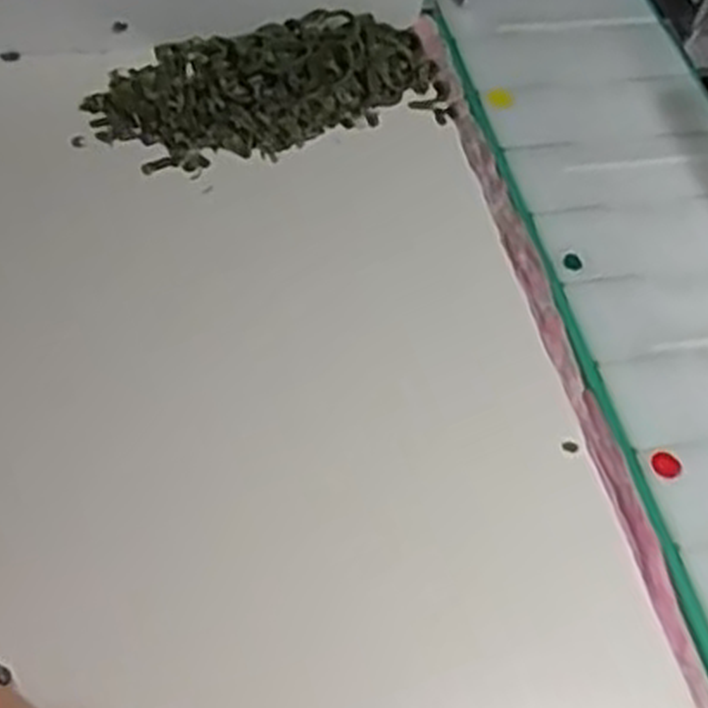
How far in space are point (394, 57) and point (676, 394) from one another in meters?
0.21

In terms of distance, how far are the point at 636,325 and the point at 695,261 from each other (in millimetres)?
48

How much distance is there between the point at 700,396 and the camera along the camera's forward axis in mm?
413

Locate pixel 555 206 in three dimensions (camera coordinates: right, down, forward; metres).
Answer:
(0.088, -0.066, 0.456)

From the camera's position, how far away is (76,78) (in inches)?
19.03

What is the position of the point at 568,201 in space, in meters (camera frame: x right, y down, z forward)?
(0.095, -0.069, 0.459)

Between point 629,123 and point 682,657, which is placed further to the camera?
point 629,123

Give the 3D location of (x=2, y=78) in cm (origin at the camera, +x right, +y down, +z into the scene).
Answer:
(-17.2, -13.5, 47.5)

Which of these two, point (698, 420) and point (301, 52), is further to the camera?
point (301, 52)

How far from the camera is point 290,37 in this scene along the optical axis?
1.586ft

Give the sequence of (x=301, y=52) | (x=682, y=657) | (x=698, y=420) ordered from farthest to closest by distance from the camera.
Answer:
(x=301, y=52) → (x=698, y=420) → (x=682, y=657)

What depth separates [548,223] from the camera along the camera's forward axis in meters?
0.45

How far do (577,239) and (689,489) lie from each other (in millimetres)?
115

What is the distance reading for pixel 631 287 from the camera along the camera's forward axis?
43.7cm

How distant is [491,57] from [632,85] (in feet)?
0.23

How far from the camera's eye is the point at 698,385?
41.6 cm

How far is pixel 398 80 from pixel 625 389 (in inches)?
7.34

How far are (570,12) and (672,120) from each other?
86mm

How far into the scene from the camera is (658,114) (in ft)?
1.63

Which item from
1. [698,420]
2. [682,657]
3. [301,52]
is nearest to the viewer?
[682,657]

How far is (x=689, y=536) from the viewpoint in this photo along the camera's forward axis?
15.10 inches

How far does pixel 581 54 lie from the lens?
51.6 centimetres
